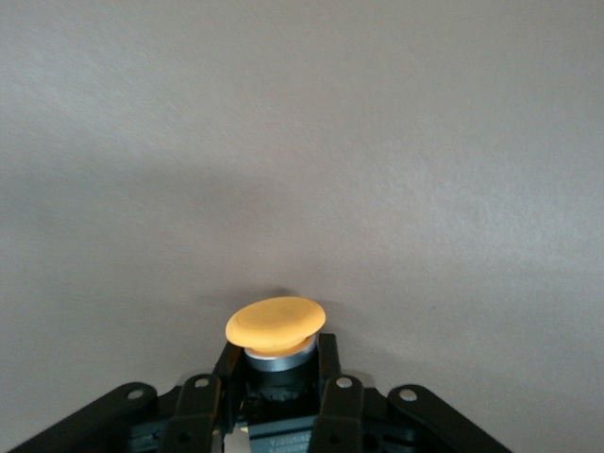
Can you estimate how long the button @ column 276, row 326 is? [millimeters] 35 mm.
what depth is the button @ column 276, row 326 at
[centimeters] 13.2 cm.
